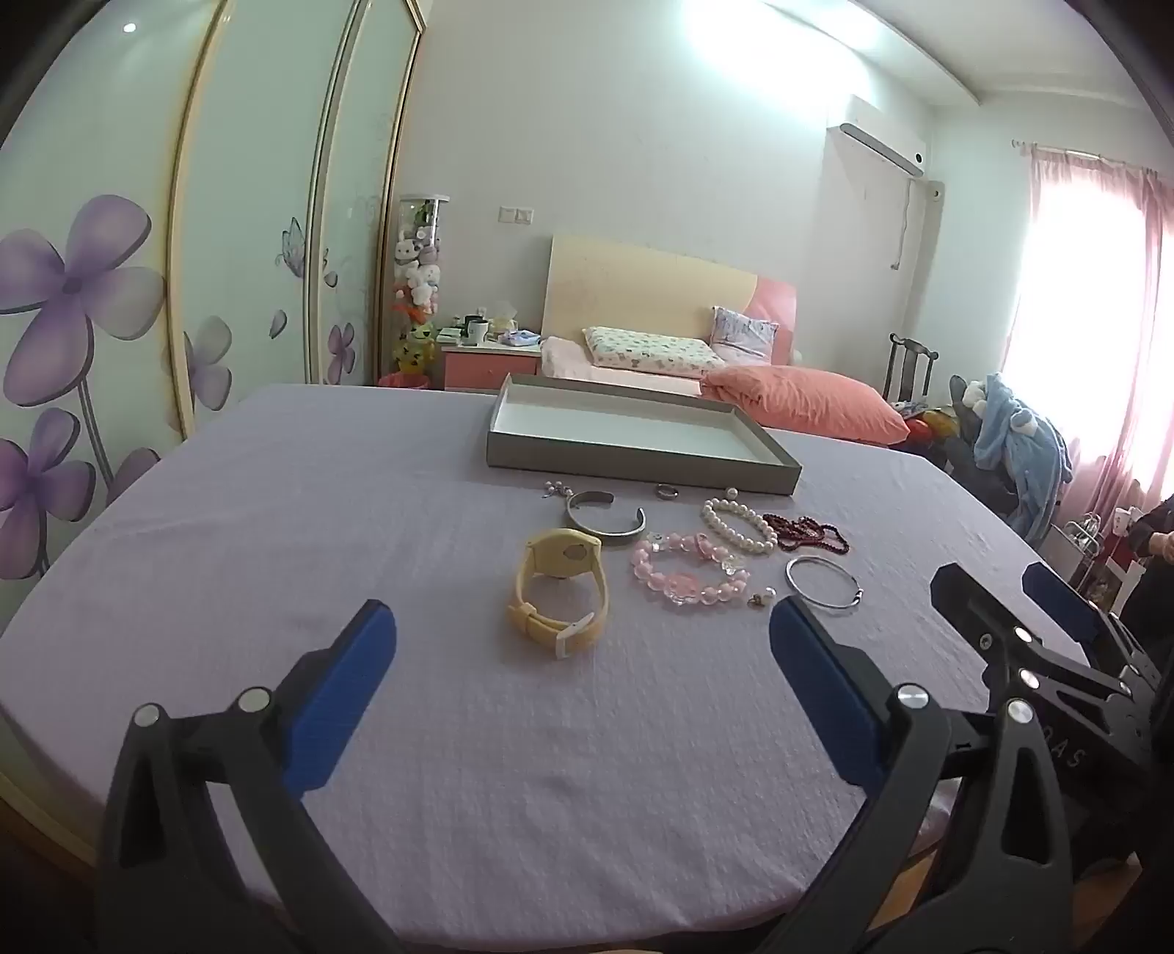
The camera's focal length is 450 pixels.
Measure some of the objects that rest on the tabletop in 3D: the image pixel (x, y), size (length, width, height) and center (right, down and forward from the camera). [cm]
- yellow wristwatch: [557, 552]; [7.3, 6.0, 3.5]; [-1.4, 7.1, 25.6] cm

